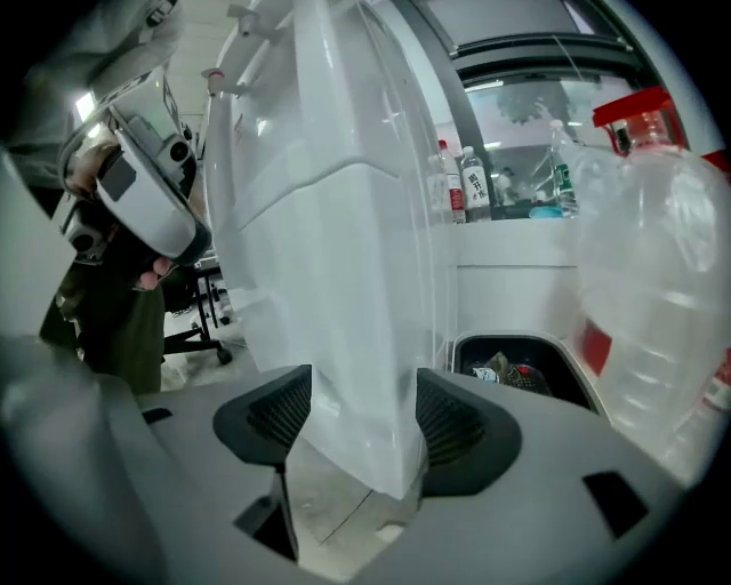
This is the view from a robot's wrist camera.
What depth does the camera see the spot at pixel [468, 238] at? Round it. ~0.34 m
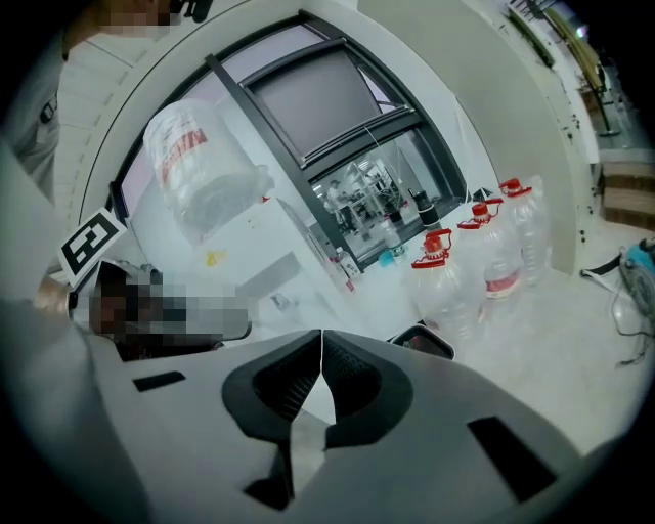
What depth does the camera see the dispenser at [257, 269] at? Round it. ~0.26 m
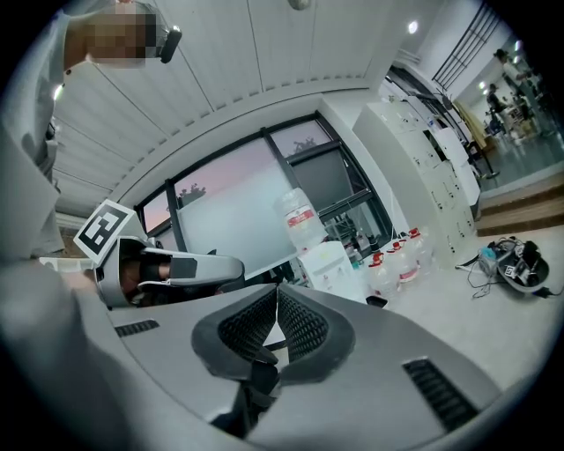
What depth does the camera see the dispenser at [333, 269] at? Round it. ~0.83 m
